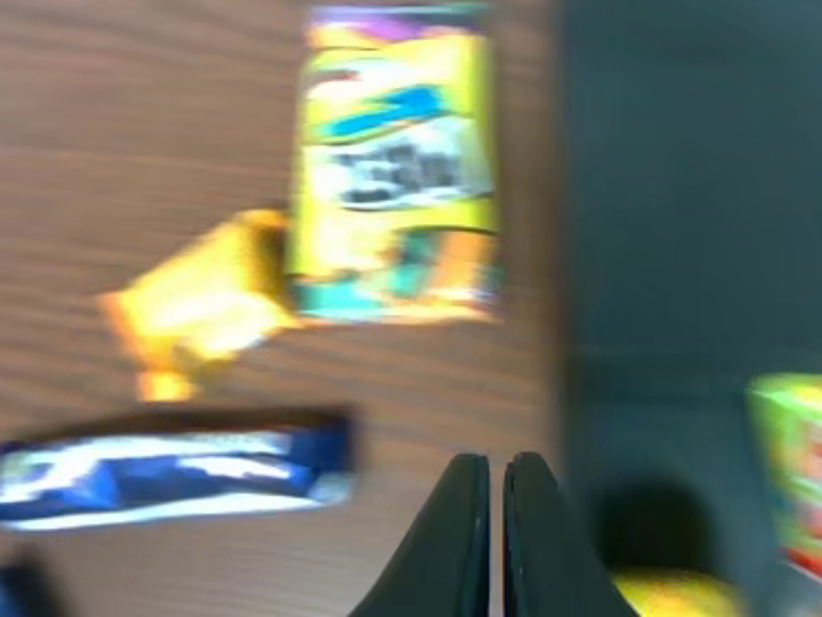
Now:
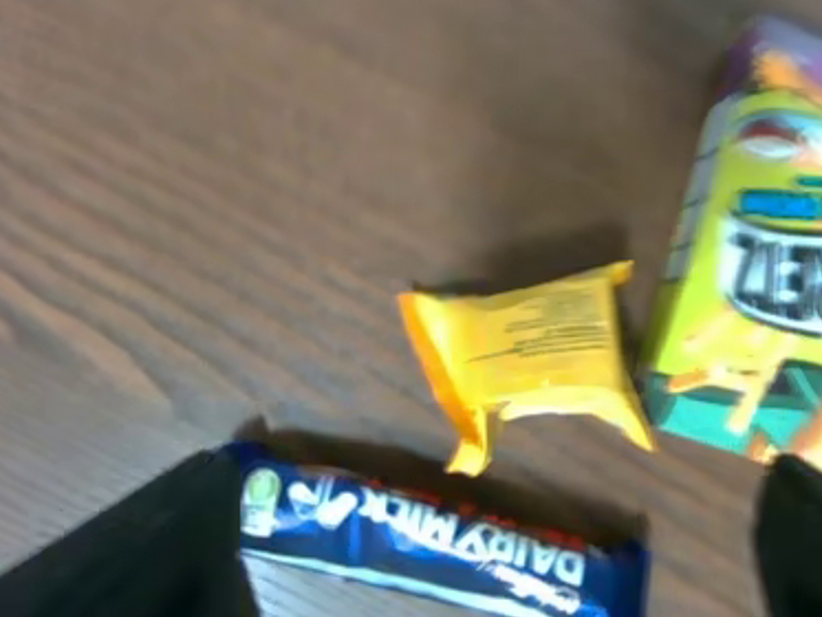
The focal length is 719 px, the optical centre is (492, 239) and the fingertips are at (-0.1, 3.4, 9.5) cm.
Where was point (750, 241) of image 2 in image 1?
[339, 157]
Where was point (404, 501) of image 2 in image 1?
[131, 437]
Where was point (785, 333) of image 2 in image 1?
[386, 212]
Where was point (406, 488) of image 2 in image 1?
[135, 429]
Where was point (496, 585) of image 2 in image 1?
[216, 475]
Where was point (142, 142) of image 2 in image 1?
out of view
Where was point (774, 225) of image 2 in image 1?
[350, 139]
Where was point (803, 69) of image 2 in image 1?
[350, 30]
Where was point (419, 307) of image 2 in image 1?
[120, 299]
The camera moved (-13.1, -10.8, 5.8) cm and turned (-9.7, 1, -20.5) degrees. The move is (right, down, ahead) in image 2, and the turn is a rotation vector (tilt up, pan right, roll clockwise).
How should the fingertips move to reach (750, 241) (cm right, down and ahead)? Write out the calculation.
In image 1: (339, 157)
Lens distortion: small
Corrected for the turn = (339, 157) rotated by (9.7, -1, 20.5) degrees = (382, -22)
Disparity in x = 382 − 750 = -368 px
Pixels from centre = 382 − 492 = -110 px
Depth = (focal length × move right − pixels from centre × move ahead) / disparity = (719 × (-13.1) − (-110) × 5.8) / (-368) = (-9418.9 − (-638)) / (-368) = -8780.9 / (-368) = 23.9 cm
Right of the camera = (x − centre x) × depth / focal length = (750 − 492) × 23.9 / 719 = 8.6 cm
Down from the camera = (y − centre y) × depth / focal length = (241 − 239) × 23.9 / 719 = 0.1 cm
Offset = (right, down, depth) − fingertips = (8.6, 0.1, 23.9) − (-0.1, 3.4, 9.5) = (8.7, -3.3, 14.4) cm
Between the fingers? no
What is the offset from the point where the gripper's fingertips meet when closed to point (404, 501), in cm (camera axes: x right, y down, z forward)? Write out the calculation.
In image 1: (131, 437)
Lens distortion: small
Corrected for the turn = (131, 437) rotated by (9.7, -1, 20.5) degrees = (96, 176)
Disparity in y = 176 − 501 = -325 px
Pixels from centre = 176 − 239 = -63 px
Depth = (focal length × move down − pixels from centre × move ahead) / disparity = (719 × (-10.8) − (-63) × 5.8) / (-325) = (-7765.2 − (-365.4)) / (-325) = -7399.8 / (-325) = 22.8 cm
Right of the camera = (x − centre x) × depth / focal length = (404 − 492) × 22.8 / 719 = -2.8 cm
Down from the camera = (y − centre y) × depth / focal length = (501 − 239) × 22.8 / 719 = 8.3 cm
Offset = (right, down, depth) − fingertips = (-2.8, 8.3, 22.8) − (-0.1, 3.4, 9.5) = (-2.7, 4.9, 13.3) cm
Between the fingers? no
